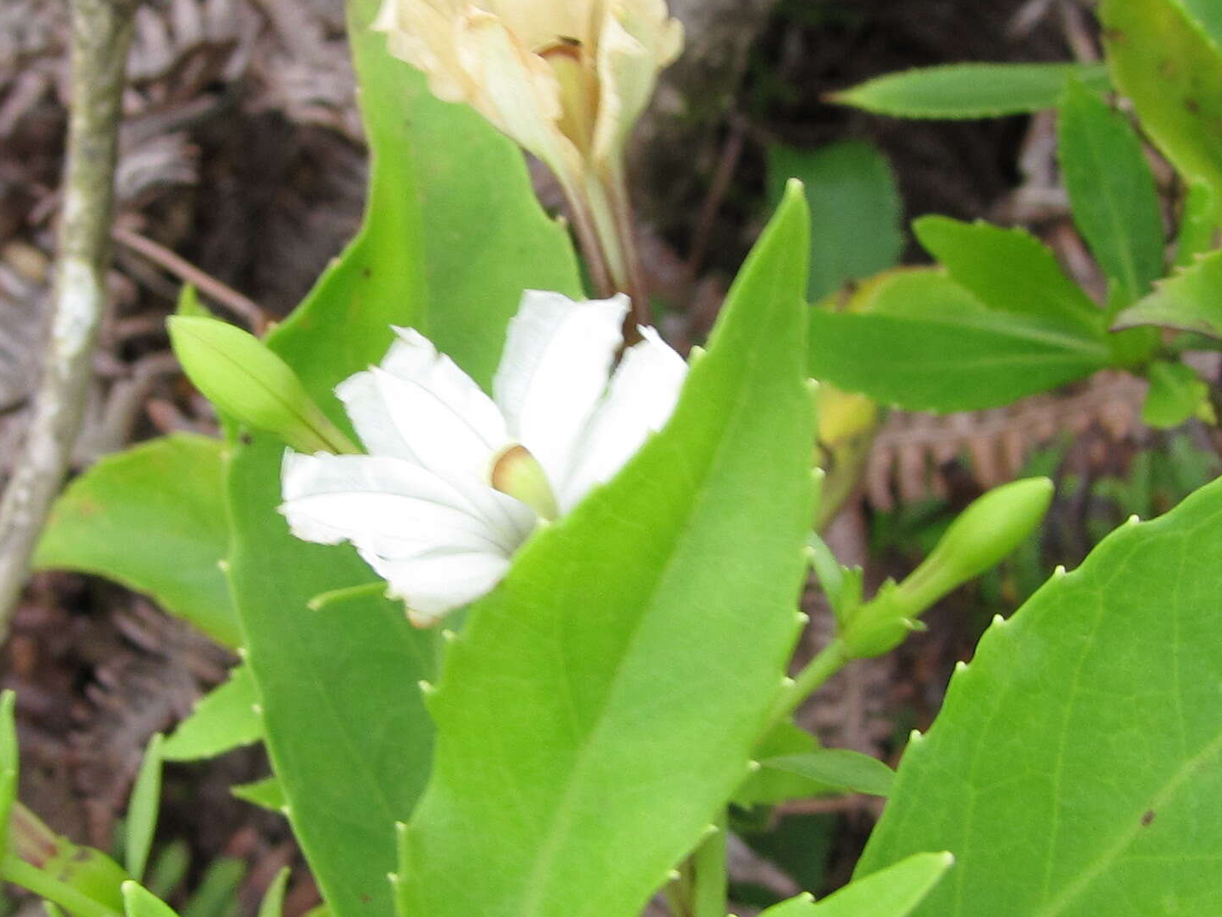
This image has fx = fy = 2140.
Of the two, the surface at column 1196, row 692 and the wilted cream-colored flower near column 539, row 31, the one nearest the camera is the surface at column 1196, row 692.
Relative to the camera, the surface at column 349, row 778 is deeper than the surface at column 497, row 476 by 2.8 cm.
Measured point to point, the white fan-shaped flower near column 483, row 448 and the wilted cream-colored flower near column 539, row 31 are 3.7 cm apart.
